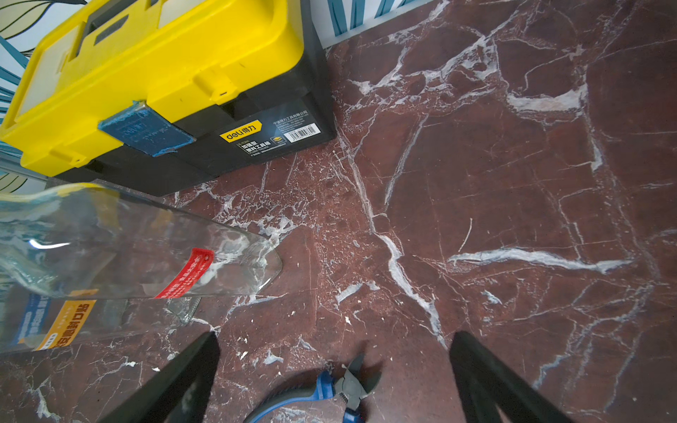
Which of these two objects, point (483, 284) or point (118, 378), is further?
point (118, 378)

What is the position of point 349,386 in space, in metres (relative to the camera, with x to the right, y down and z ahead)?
(0.016, 0.153, 0.219)

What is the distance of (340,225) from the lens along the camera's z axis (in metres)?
0.28

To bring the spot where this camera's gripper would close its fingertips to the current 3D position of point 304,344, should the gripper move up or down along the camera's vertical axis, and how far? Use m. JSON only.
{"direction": "down", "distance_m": 0.089}

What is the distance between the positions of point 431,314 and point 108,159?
15.23 inches

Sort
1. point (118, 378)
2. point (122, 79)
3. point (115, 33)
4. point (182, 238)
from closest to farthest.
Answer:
point (182, 238) < point (122, 79) < point (115, 33) < point (118, 378)

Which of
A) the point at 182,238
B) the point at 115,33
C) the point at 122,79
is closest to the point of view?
the point at 182,238

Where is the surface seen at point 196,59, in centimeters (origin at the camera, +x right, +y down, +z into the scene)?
(-11.0, -11.3, 19.3)

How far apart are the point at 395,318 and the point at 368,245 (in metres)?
0.07

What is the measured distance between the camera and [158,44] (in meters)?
0.18

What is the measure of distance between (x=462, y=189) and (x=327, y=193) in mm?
152

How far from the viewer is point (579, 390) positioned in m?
0.18

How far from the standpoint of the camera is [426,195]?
0.852ft

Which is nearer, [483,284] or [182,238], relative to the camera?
[182,238]

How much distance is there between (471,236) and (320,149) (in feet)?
0.67

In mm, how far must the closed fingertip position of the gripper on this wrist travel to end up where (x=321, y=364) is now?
186

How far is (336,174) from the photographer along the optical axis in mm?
307

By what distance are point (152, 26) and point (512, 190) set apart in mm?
351

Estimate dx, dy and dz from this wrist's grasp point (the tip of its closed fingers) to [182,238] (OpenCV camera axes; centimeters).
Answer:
(-11.5, -2.9, 8.7)

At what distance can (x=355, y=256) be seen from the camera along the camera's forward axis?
0.27 metres

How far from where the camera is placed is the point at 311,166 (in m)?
0.32

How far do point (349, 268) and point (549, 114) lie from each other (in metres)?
0.25

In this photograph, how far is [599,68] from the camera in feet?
0.77

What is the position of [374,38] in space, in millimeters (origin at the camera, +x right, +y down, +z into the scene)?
(62, -230, 345)

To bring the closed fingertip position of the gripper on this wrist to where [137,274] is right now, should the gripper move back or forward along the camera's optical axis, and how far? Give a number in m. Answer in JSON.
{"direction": "forward", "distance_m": 0.066}

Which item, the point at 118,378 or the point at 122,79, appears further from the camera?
the point at 118,378

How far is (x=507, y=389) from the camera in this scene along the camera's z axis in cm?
6.6
